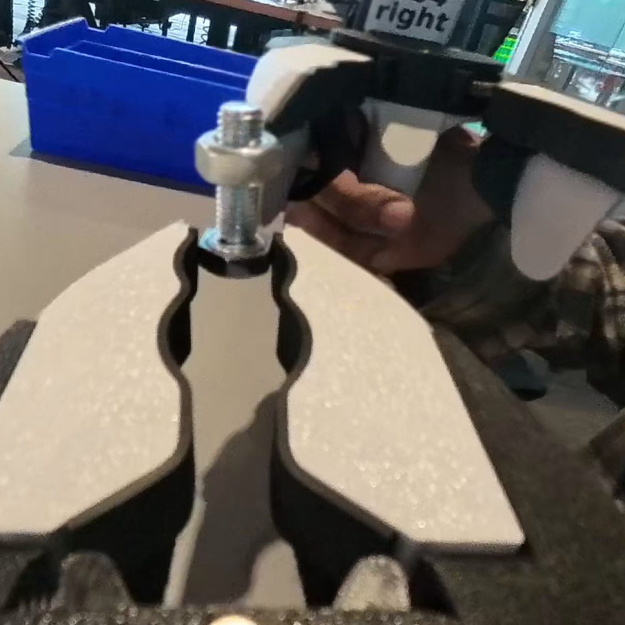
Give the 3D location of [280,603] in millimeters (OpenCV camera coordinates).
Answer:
(-15, 108, 218)

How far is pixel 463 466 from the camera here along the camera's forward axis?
7.7 cm

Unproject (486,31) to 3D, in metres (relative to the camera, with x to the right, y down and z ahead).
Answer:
(0.913, -1.557, 3.082)

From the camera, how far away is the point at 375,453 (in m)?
0.076

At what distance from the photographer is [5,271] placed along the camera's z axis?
0.334 m

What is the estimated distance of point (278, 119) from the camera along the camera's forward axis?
137 millimetres

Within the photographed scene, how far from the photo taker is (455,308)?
323 mm

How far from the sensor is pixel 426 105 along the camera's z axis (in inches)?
8.65

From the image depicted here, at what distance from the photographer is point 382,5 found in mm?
238

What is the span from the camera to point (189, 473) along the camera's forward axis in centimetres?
7.4

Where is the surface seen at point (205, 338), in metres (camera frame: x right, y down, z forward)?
(-0.070, 0.014, 0.337)

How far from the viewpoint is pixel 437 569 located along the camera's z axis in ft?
0.216
